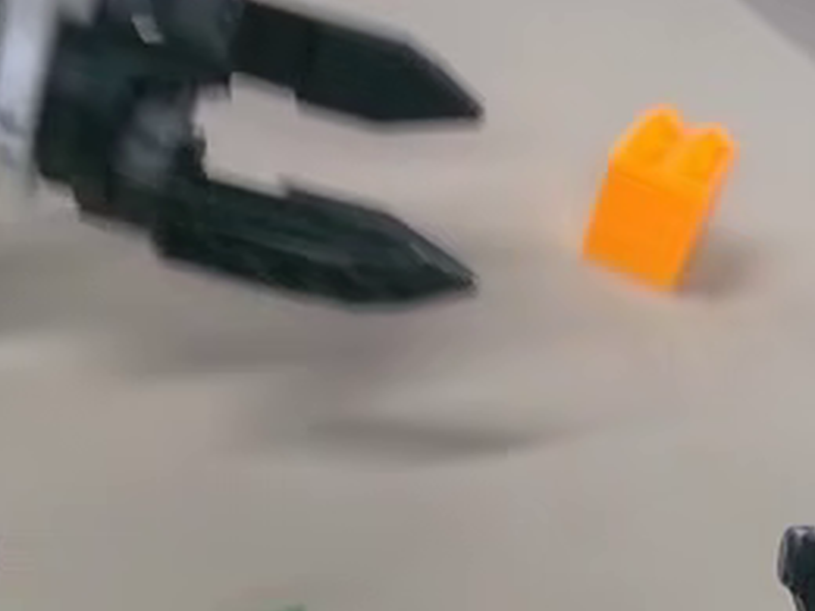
If the orange-yellow cube at 666,170 were pushed sideways toward the image's middle, would it go left or right?
left
To get the orange-yellow cube at 666,170 more centred, should the arm rotate the camera a bit left?
no
